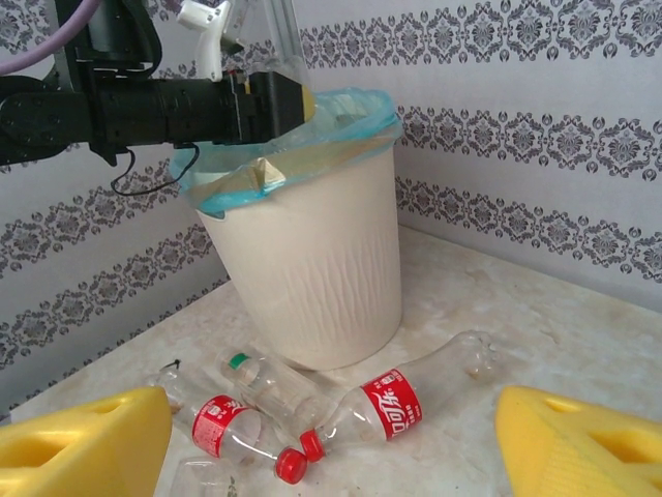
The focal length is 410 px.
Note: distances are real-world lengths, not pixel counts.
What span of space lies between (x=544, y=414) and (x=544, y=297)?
56.8cm

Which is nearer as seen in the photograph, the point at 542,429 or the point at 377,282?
the point at 542,429

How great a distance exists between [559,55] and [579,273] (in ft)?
0.986

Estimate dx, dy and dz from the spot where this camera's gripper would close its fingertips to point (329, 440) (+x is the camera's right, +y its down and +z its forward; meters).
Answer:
(-0.003, 0.161, 0.331)

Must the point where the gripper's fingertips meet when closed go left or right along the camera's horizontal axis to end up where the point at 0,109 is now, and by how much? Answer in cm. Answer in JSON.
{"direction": "left", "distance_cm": 21.8}

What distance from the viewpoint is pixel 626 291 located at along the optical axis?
1.795 ft

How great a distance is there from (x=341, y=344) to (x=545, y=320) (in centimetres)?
27.6

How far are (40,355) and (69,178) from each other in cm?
29.7

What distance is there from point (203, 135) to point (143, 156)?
0.371 metres

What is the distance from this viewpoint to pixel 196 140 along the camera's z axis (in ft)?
1.224

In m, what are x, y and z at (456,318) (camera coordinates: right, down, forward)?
(0.178, 0.093, 0.579)

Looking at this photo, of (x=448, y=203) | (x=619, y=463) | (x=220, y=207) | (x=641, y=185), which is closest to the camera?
(x=619, y=463)

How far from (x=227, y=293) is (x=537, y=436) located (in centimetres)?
71.0

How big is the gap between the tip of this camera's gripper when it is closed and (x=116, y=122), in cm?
31.1

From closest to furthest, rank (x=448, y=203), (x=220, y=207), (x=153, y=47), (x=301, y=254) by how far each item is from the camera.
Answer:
(x=153, y=47) → (x=220, y=207) → (x=301, y=254) → (x=448, y=203)

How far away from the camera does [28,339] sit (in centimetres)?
64.4

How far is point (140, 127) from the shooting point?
0.329 meters

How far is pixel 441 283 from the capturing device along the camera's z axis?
0.648 m

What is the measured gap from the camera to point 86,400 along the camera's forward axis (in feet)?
1.930

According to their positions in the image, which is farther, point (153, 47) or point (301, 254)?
point (301, 254)

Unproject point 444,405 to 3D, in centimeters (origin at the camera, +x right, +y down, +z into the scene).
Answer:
(13.0, 17.6, 46.8)

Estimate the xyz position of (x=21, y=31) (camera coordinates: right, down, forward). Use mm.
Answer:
(-409, -291, 532)

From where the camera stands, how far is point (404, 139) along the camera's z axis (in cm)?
70.8

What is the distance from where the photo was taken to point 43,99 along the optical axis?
0.279 meters

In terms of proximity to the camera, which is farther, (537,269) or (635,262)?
(537,269)

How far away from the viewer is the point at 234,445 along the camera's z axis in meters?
0.427

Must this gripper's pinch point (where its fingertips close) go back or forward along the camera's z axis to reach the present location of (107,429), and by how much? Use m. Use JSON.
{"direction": "back", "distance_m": 0.022}
